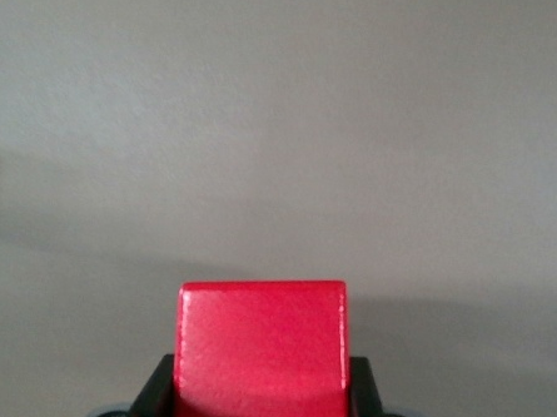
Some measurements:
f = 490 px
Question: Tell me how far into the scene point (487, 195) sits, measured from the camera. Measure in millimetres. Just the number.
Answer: 251

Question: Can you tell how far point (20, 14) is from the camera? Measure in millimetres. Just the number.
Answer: 284

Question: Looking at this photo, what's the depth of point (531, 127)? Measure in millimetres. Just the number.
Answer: 248

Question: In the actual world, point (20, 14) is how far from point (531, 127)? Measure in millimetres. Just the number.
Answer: 292

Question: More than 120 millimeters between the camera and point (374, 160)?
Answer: Yes

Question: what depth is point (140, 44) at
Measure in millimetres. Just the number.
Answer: 275

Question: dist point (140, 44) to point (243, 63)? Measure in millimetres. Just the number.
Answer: 60

